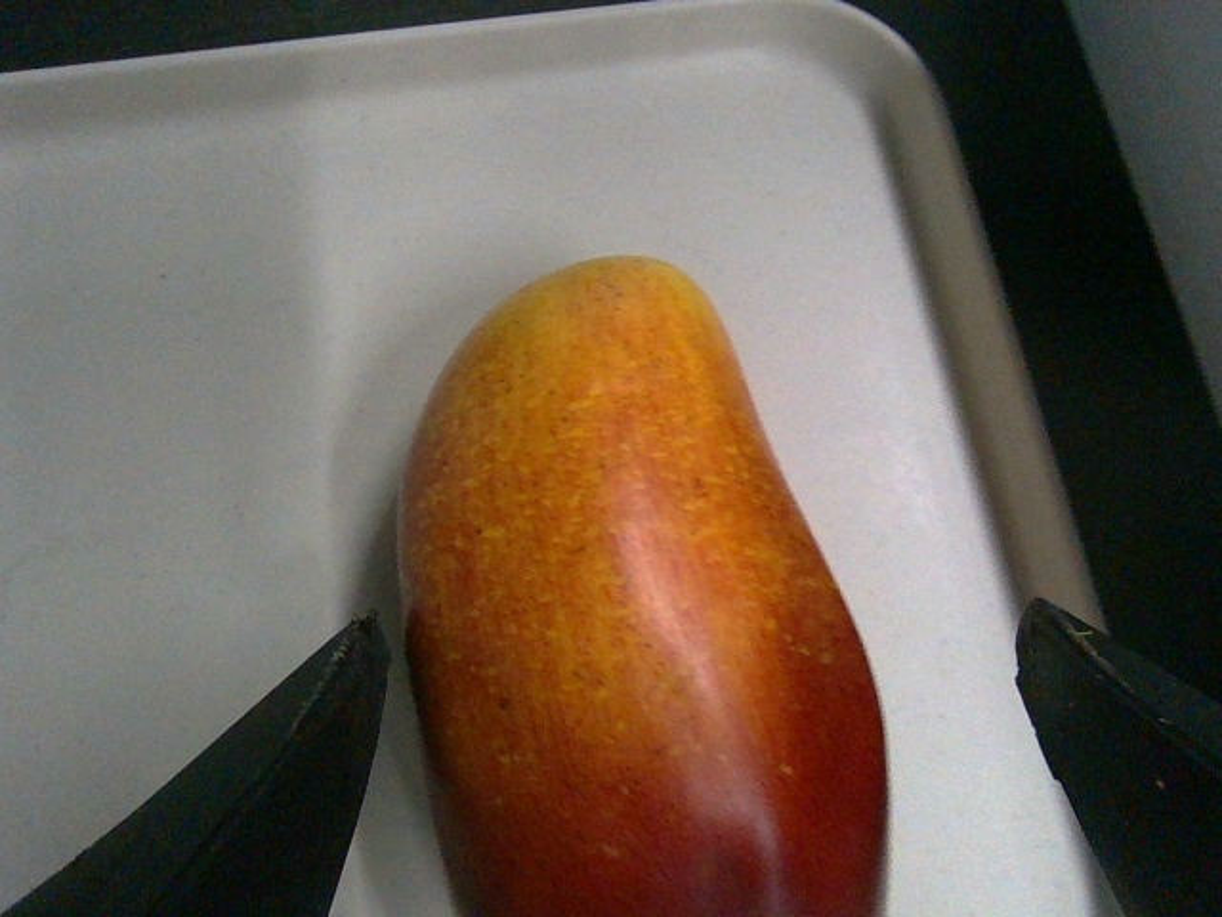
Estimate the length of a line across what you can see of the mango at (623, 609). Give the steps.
Real size: about 5.4 cm
Opposite edges: (409, 653), (826, 569)
Size in pixels = sqrt((826 - 409)^2 + (653 - 569)^2) = 425 px
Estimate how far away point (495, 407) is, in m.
0.098
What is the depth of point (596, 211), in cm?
15.9
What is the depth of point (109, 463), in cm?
14.4
